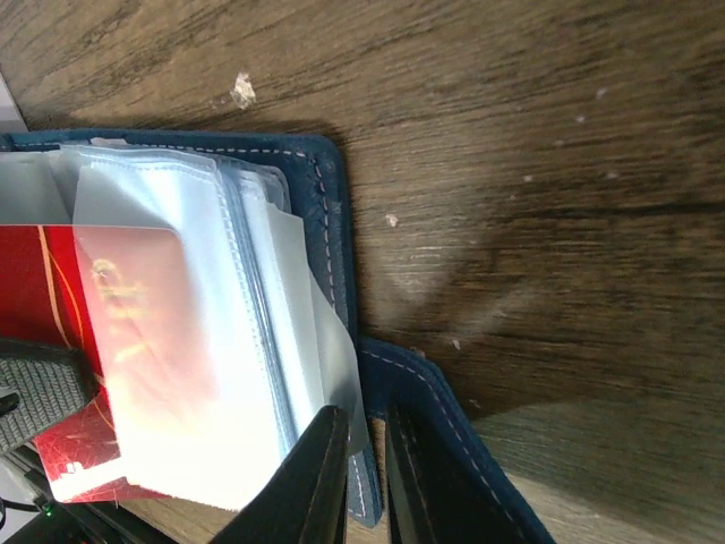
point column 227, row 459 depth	111 millimeters
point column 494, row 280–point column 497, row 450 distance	38 millimeters
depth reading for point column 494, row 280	69 millimeters
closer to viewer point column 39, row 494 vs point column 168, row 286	Point column 168, row 286
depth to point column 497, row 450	85 millimeters
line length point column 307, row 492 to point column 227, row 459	60 millimeters
